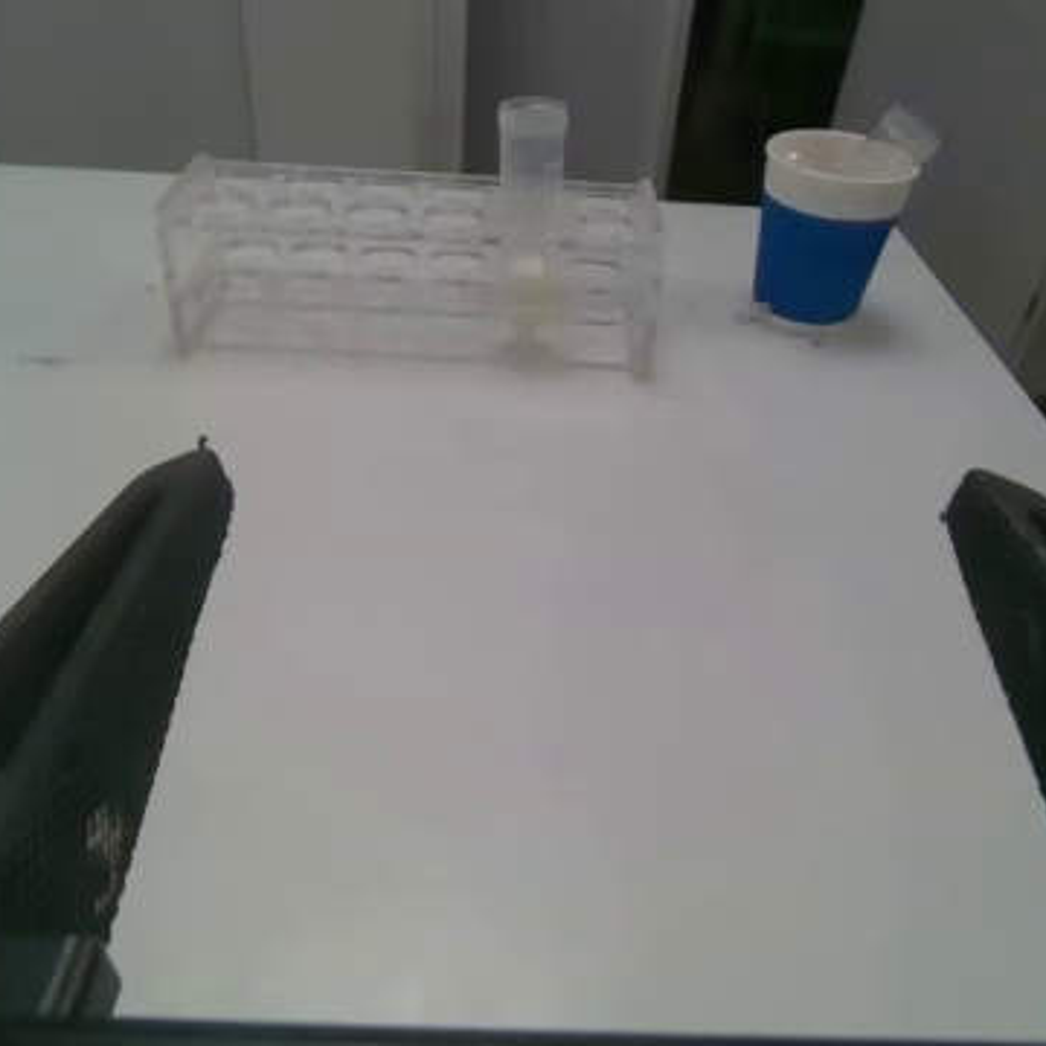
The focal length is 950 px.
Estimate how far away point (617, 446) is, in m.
0.429
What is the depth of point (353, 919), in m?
0.258
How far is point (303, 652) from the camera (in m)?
0.328
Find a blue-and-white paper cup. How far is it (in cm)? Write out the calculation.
Pixel: (838, 172)
Opposite edges: (827, 323), (846, 132)
Span in the image = sqrt((846 - 827)^2 + (323 - 132)^2) = 192 px
Actual span ≈ 10.2 cm
Distance = focal length * actual span / span in the image = 950 * 10.2 / 192 = 50.5 cm
